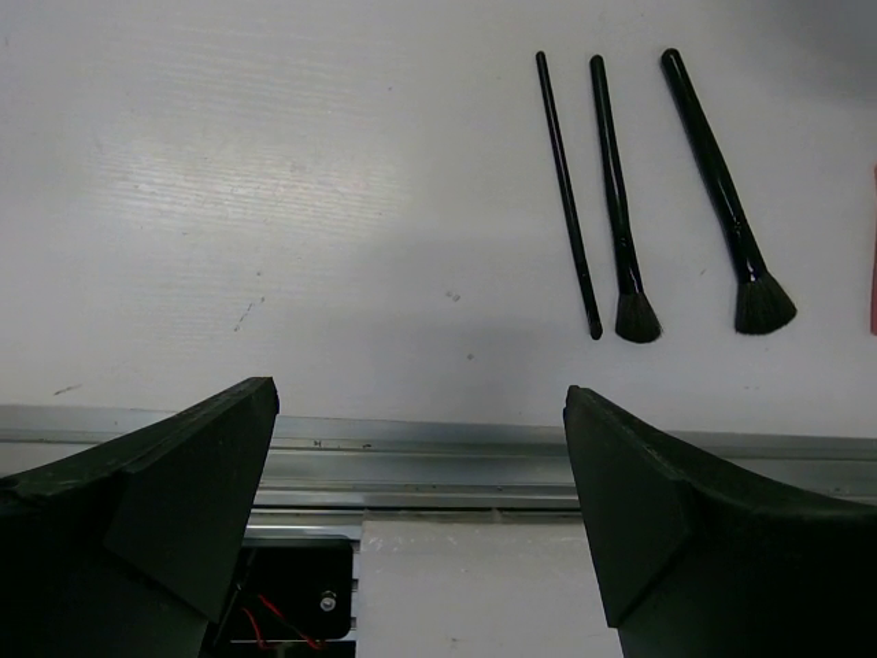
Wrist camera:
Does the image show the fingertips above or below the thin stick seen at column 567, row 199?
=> The fingertips appear below the thin stick seen at column 567, row 199 in the image.
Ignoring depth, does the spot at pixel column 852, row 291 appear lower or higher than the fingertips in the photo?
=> In the photo, the spot at pixel column 852, row 291 appears higher than the fingertips.
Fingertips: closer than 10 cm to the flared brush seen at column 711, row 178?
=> No
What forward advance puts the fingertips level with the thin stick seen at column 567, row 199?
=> Around 7.5 in to go.
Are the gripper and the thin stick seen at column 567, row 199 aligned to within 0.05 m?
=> No
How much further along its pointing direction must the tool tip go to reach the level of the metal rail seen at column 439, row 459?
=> It's 3.3 in.
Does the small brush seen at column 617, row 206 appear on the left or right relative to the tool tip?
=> Pretty sure it's right.
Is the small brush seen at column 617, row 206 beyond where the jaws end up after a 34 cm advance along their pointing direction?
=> No
